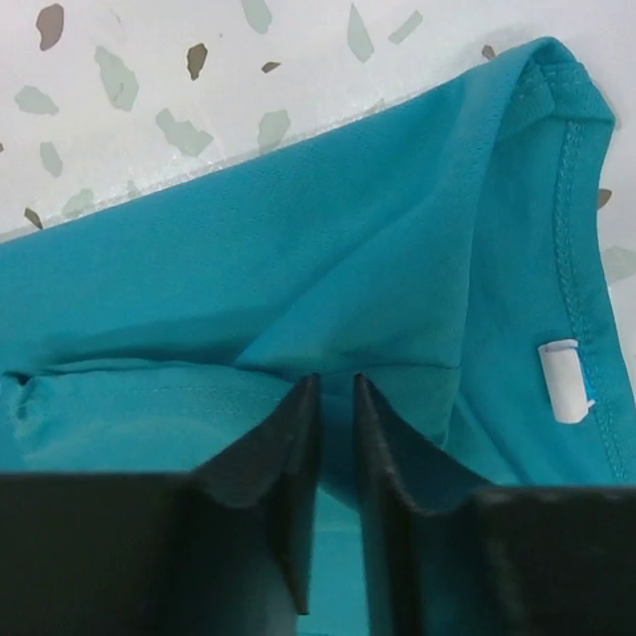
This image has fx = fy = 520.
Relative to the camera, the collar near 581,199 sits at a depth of 16 centimetres.
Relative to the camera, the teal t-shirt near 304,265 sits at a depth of 17 centimetres.
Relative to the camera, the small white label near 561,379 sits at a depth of 17 centimetres.
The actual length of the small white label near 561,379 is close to 3 centimetres.
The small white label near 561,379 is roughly 1 centimetre across.
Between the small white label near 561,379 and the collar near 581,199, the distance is 6 centimetres.
